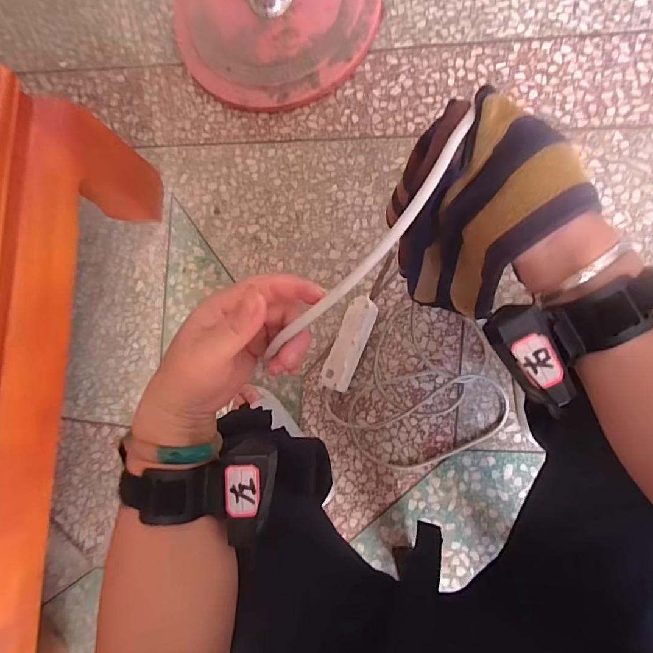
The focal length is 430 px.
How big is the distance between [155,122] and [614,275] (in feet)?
3.087

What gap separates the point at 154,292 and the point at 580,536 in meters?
0.816

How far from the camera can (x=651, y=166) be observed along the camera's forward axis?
2.355 feet

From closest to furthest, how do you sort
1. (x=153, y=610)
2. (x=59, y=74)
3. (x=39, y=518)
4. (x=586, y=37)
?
(x=153, y=610), (x=39, y=518), (x=586, y=37), (x=59, y=74)

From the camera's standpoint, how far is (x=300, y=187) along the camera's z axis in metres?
0.845

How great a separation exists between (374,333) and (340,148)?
360 mm

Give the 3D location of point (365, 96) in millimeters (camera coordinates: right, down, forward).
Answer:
(77, -435, 843)

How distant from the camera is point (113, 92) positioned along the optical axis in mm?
961

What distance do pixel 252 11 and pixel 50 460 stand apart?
2.808 feet

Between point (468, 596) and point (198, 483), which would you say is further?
point (468, 596)

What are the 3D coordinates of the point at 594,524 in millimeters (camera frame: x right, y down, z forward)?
(223, 164, 339)

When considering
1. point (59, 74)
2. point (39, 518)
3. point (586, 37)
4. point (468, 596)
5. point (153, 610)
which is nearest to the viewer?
point (153, 610)

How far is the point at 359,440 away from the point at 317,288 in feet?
1.770

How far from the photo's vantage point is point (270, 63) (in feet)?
2.777

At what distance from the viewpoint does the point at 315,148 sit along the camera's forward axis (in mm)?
849

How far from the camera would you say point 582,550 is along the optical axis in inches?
13.63

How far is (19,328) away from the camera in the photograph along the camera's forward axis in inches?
22.97

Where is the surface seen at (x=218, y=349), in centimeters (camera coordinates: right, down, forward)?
(-6.3, 1.4, 25.8)

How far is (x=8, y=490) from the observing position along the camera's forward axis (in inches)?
22.33

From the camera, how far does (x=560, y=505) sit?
1.203 feet

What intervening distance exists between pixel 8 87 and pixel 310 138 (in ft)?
1.523

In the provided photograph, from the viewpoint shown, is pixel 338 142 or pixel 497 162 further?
pixel 338 142

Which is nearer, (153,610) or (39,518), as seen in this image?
(153,610)
